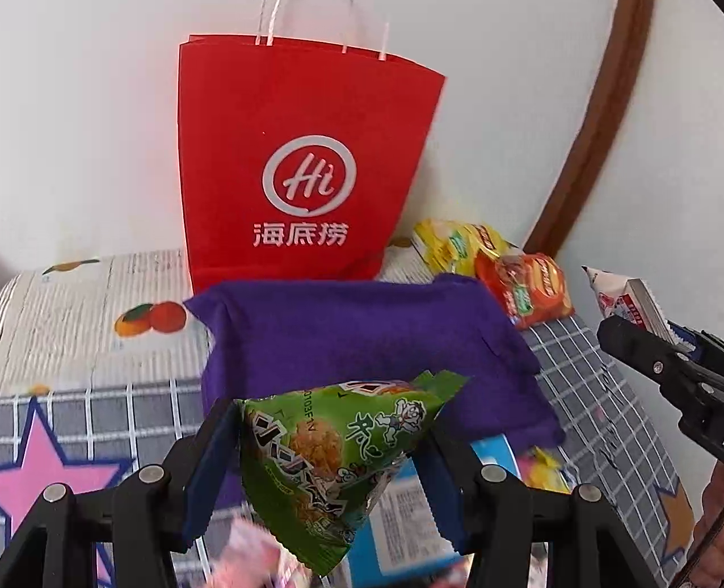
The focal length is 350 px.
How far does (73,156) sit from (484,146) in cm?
57.9

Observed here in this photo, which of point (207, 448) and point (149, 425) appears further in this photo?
point (149, 425)

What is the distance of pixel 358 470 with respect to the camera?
0.280 feet

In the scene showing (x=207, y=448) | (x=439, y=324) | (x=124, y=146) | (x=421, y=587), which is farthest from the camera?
(x=439, y=324)

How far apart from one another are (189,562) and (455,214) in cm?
60.9

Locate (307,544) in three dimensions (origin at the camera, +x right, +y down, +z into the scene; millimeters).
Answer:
(-16, 83, 93)

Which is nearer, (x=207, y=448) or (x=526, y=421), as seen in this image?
(x=207, y=448)

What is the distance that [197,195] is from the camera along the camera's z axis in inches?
10.54

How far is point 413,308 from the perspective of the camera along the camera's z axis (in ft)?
1.383

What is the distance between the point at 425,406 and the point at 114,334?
34.5 cm

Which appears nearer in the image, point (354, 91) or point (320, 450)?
point (320, 450)

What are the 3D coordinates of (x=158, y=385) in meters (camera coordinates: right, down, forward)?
(-0.184, 0.082, 0.270)

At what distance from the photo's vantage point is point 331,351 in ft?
1.161

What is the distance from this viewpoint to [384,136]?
0.293 m

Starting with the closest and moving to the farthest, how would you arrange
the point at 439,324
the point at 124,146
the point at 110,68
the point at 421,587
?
the point at 421,587 → the point at 110,68 → the point at 124,146 → the point at 439,324

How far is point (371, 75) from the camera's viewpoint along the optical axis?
0.245 meters

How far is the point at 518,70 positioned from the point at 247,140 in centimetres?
44.3

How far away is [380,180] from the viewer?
32.8cm

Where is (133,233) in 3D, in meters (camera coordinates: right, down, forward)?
(-0.288, -0.083, 0.371)

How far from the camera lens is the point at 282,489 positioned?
0.313ft

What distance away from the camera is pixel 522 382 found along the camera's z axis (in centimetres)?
36.3

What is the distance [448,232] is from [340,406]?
443mm

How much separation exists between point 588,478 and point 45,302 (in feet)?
2.247
